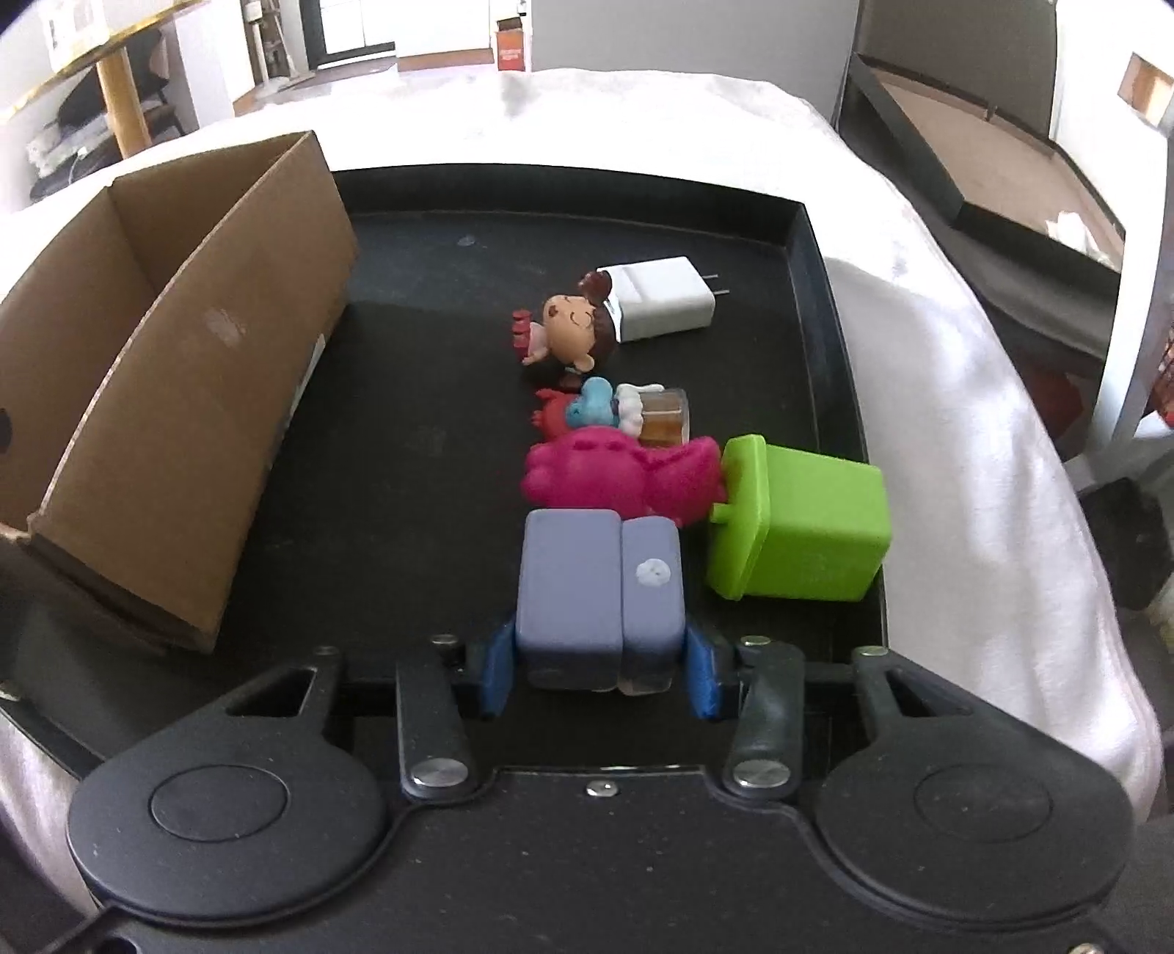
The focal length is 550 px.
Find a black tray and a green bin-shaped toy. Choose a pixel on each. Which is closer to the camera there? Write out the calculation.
Black tray: pixel (818, 308), depth ≈ 21.4 cm
Green bin-shaped toy: pixel (804, 518), depth ≈ 13.3 cm
Comparison: 13.3 < 21.4
Answer: green bin-shaped toy
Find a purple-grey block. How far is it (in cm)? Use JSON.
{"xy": [599, 599], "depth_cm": 11.0}
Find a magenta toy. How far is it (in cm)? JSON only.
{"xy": [624, 474], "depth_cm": 14.8}
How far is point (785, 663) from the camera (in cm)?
8.3
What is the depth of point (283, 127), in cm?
42.7
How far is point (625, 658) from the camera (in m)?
0.107
